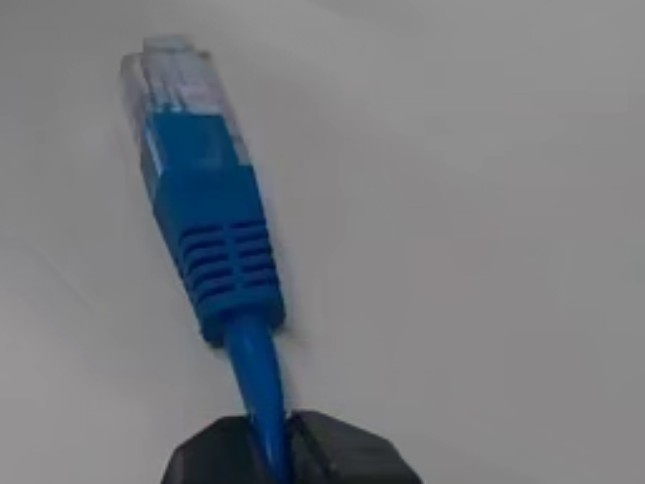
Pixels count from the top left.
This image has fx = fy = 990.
Q: dist the spot at pixel (66, 415) to the spot at pixel (355, 111)? Report lengths in cm.
A: 6.1 cm.
Q: How far is it from the spot at pixel (141, 435) over to the spot at pixel (184, 389)? Report lengths in cm.
A: 0.7 cm.
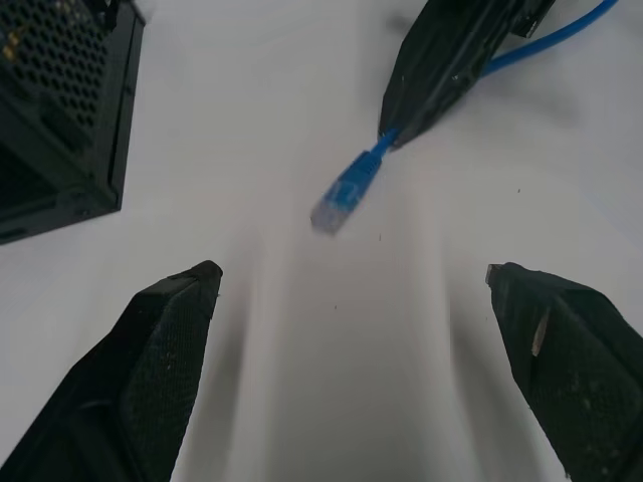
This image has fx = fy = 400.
Q: dist the spot at pixel (527, 303) to the spot at pixel (415, 329)? Report lengths in cm.
A: 5.8 cm.
Q: How far is it from the spot at pixel (255, 376) over to the spot at pixel (253, 420)? Report lengths in cm.
A: 1.4 cm.
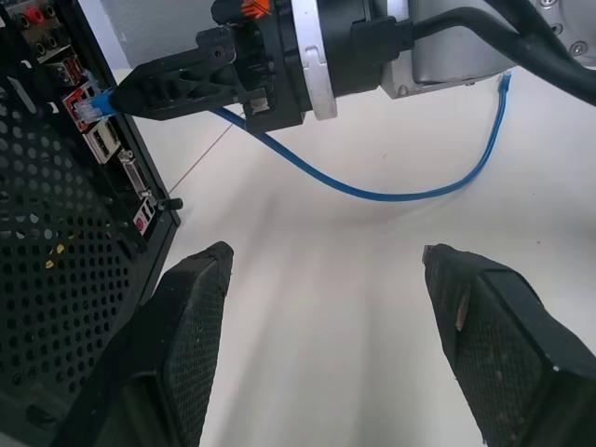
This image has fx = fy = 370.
Q: dist the spot at pixel (358, 429) to the spot at pixel (58, 85)? Report lengths in cm.
A: 22.5 cm.
Q: How far is it from the spot at pixel (230, 193) over to the spot at pixel (475, 399)? Report lengths in cm.
A: 27.5 cm.
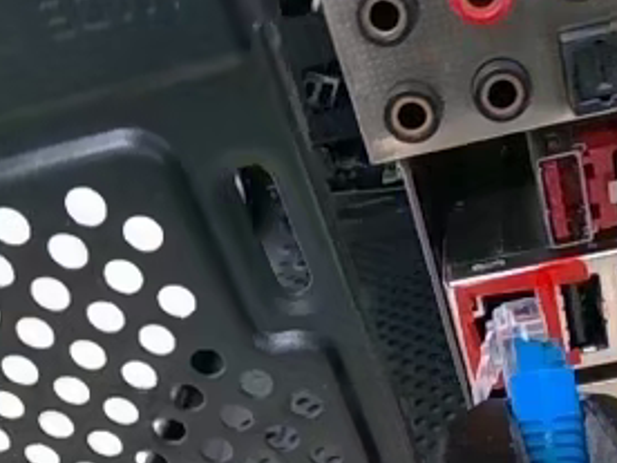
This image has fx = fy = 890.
Q: dist the spot at pixel (365, 412) to the spot at pixel (298, 287)? Report lengths in cm.
A: 2.1 cm.
Q: How far is it from the spot at pixel (43, 273) over to the spot at pixel (150, 14)? Report lengths in cm.
A: 3.7 cm.
